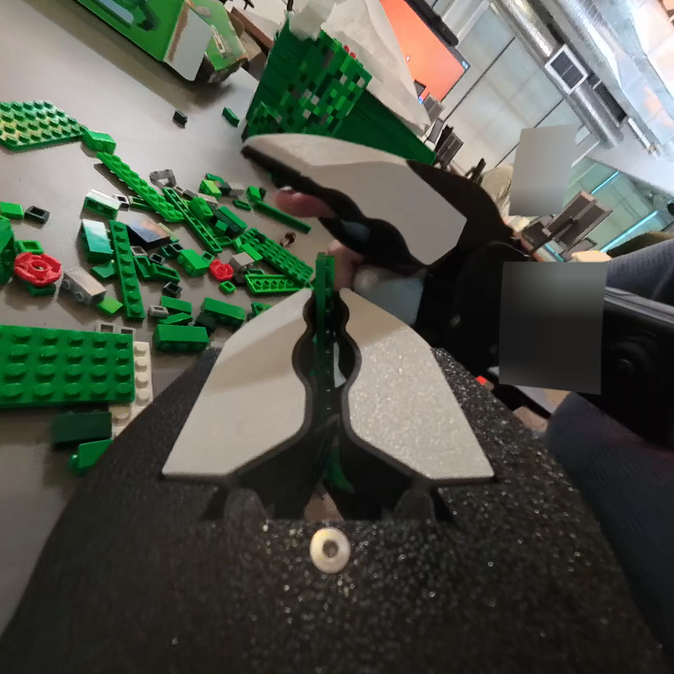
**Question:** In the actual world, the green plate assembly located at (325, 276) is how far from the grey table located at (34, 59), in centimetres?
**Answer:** 31.5

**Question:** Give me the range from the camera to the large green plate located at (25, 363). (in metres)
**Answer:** 0.116

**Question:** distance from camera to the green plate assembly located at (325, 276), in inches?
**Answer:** 4.7

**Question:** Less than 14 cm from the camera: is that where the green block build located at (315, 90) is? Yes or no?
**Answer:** no

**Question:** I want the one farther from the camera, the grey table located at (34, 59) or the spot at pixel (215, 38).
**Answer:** spot at pixel (215, 38)

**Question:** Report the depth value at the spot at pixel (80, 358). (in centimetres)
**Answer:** 12.8

